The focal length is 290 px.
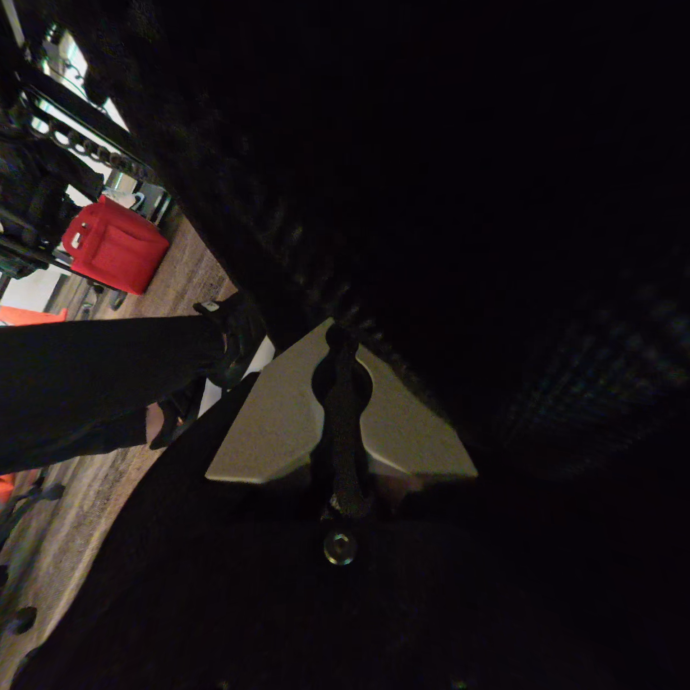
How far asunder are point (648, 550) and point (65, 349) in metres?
0.519

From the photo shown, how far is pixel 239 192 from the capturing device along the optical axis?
40 millimetres

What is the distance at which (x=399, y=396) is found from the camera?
0.085 metres

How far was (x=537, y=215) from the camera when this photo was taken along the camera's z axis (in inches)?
1.43

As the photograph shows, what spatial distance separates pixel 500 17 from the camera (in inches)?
1.12

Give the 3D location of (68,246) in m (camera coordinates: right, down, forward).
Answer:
(-1.108, -0.394, 1.161)

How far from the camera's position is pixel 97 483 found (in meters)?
1.019

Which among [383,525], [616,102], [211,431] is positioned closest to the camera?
[616,102]

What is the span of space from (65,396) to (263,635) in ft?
1.553

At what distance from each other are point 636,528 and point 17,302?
523.7 centimetres

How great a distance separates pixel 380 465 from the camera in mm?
69

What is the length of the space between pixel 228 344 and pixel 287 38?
56.1 cm

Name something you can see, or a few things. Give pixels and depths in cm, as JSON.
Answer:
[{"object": "red container", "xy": [115, 250], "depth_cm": 125.5}]

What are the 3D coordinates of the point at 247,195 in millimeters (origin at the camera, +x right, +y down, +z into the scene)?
(-14, -21, 41)

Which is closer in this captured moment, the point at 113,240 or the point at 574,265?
the point at 574,265

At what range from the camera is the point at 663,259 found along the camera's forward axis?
36mm

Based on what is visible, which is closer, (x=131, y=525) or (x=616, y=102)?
(x=616, y=102)

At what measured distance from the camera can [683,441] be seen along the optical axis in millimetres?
68
